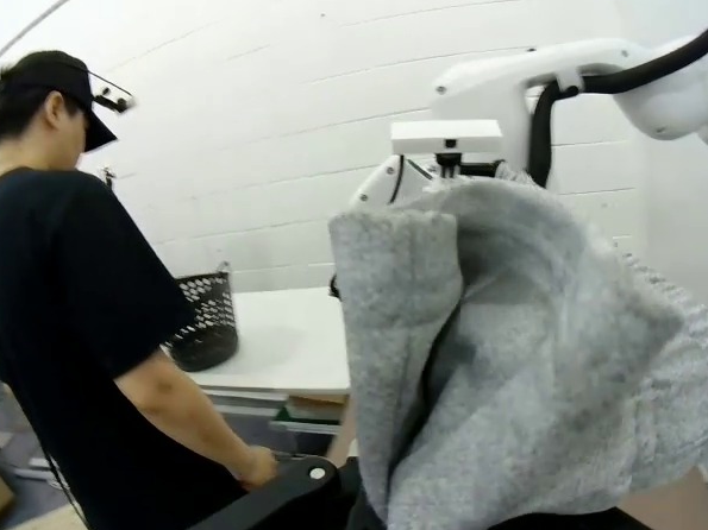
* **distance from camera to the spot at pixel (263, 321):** 1.22 metres
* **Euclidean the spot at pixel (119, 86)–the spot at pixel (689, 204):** 2.70 metres
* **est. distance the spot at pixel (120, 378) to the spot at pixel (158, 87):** 1.80 metres
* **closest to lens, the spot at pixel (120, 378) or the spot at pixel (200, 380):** The spot at pixel (120, 378)
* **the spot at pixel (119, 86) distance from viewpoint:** 1.81 metres
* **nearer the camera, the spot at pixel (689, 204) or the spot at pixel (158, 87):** The spot at pixel (689, 204)
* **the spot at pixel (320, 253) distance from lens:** 1.82 metres
